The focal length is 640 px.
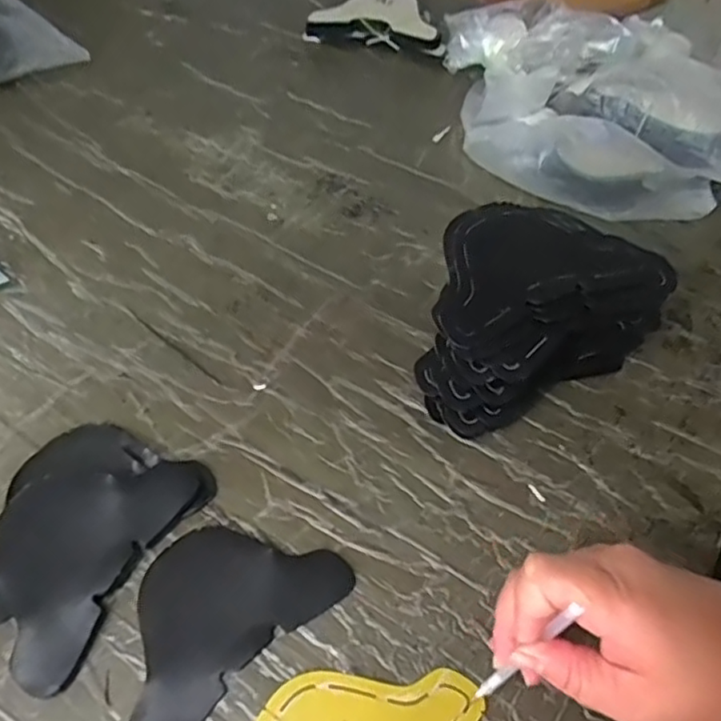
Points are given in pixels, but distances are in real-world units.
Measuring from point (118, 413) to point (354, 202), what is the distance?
0.266 meters

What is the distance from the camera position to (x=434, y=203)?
0.559 meters

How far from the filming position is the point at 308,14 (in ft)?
2.277

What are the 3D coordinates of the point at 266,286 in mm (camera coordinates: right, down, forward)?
(-74, -58, 505)

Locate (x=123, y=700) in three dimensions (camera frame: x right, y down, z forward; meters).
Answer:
(-0.127, 0.183, 0.337)

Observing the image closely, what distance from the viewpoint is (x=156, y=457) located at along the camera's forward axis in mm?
413

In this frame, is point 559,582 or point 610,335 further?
point 610,335

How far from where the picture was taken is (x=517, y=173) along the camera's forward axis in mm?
538

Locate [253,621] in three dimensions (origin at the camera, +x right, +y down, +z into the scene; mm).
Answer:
(-61, 148, 359)

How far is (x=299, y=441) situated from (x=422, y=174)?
0.284 meters

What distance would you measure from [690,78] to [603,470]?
33.4cm

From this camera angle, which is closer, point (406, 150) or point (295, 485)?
point (295, 485)

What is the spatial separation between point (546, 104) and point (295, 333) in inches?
11.69

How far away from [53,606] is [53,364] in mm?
180

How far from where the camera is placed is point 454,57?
23.04 inches

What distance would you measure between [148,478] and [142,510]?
2.2 cm

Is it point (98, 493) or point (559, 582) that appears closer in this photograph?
point (559, 582)

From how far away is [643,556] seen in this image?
282 mm

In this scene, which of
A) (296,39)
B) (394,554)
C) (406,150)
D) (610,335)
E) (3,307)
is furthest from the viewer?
(296,39)

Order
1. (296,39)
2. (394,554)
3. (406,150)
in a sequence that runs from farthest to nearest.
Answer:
(296,39), (406,150), (394,554)

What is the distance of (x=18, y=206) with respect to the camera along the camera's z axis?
0.555 m

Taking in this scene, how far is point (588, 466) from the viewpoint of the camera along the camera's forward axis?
1.360 ft

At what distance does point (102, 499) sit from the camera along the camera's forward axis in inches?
15.31
